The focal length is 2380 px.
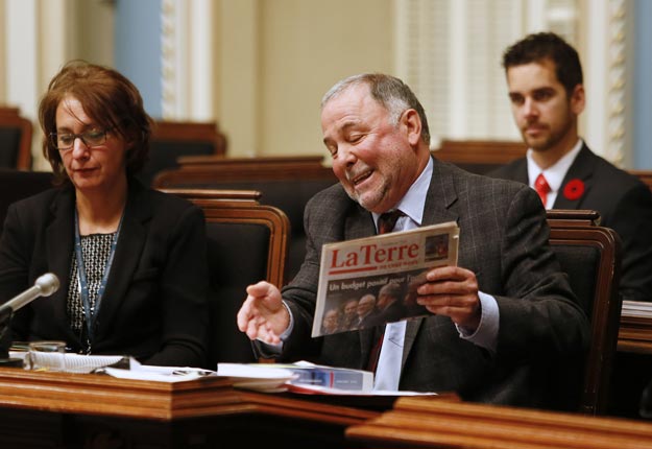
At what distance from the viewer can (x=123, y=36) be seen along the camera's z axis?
14594 mm

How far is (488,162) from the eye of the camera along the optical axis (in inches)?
397

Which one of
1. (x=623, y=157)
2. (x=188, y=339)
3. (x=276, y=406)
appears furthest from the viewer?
(x=623, y=157)

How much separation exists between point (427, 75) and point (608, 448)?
11695mm

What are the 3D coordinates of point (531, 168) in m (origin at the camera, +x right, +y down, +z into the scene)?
(0.72, -0.20, 8.34)

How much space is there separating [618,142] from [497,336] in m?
6.88

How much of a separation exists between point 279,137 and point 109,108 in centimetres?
925

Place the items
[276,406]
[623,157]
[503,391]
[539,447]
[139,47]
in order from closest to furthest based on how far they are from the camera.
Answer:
1. [539,447]
2. [276,406]
3. [503,391]
4. [623,157]
5. [139,47]

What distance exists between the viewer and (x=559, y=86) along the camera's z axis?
27.7 feet

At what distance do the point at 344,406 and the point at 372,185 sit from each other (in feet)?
4.12

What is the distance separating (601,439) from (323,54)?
12.6 m

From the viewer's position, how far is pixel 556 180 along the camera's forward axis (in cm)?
821

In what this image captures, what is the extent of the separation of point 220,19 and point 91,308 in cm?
863

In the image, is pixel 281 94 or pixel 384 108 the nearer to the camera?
pixel 384 108

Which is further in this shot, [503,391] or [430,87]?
[430,87]

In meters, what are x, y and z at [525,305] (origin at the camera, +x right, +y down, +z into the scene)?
(0.40, 0.16, 4.82)

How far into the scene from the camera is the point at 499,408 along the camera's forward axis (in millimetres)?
3225

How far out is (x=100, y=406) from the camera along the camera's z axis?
3.78m

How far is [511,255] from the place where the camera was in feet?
16.5

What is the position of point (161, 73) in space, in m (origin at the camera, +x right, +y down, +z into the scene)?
(-0.99, -0.90, 14.24)

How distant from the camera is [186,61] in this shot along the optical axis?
46.8 ft

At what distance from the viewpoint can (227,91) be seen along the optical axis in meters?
14.7
